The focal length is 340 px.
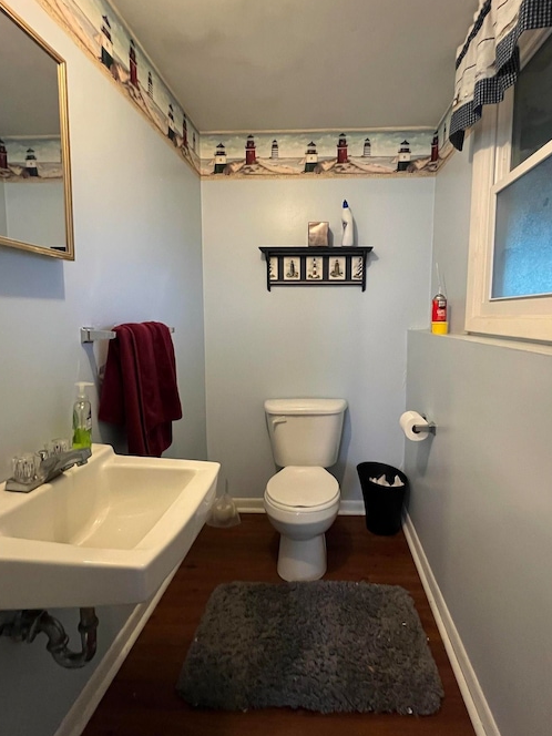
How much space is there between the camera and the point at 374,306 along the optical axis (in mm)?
1992

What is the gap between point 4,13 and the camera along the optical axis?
31.7 inches

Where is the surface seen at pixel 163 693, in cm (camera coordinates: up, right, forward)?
(-109, -37, 124)

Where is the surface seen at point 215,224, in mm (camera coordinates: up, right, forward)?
(873, -347, 2054)

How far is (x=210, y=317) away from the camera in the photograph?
2.14m

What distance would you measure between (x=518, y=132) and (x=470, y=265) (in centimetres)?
48

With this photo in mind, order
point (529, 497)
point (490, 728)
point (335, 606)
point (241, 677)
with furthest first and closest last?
point (335, 606), point (241, 677), point (490, 728), point (529, 497)

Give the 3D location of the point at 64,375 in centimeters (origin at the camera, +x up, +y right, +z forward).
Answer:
(-1, -61, 107)

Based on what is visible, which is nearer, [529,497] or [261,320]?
[529,497]

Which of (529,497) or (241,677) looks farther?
(241,677)

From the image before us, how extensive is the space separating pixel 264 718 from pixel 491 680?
0.71 meters

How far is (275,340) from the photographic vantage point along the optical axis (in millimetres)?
2103

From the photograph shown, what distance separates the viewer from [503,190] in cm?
117

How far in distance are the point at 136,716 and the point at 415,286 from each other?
218cm

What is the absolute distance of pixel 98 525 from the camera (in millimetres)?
1053

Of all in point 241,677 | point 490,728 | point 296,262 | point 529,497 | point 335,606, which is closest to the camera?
point 529,497

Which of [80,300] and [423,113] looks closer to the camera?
[80,300]

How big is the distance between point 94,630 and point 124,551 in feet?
1.74

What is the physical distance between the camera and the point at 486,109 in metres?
1.20

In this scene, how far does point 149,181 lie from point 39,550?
138 cm

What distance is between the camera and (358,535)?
197 centimetres

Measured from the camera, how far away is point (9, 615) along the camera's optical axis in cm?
89

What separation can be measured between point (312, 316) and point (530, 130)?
4.19 feet
